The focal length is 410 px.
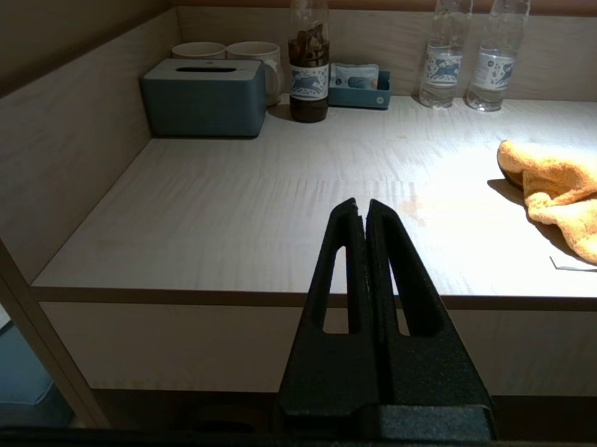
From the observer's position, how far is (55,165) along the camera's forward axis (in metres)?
0.419

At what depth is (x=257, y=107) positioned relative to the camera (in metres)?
0.609

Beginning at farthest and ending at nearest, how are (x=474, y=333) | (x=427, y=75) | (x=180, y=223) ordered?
(x=427, y=75), (x=180, y=223), (x=474, y=333)

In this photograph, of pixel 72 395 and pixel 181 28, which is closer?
pixel 72 395

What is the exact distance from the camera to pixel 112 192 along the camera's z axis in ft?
1.698

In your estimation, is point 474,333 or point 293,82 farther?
point 293,82

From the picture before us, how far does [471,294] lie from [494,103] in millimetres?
490

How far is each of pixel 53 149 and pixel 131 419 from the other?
0.367 meters

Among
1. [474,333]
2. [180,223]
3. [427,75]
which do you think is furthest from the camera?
[427,75]

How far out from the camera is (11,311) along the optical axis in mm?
402

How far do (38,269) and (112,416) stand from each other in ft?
0.777

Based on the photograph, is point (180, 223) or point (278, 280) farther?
point (180, 223)

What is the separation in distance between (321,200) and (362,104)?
0.311 meters

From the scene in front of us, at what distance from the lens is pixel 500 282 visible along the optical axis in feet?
1.211

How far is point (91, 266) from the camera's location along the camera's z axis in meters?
0.409

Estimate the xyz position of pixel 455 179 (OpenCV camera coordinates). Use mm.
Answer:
(208, -58, 522)

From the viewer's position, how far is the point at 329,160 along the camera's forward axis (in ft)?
1.859

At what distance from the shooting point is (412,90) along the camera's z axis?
2.522ft

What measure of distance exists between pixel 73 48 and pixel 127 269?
0.261 m

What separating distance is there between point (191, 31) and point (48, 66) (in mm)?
369

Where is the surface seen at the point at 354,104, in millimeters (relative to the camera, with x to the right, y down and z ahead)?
(103, -214, 724)

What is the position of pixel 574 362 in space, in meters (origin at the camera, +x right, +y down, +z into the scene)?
(0.292, 0.148, 0.403)

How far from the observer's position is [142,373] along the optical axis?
18.02 inches
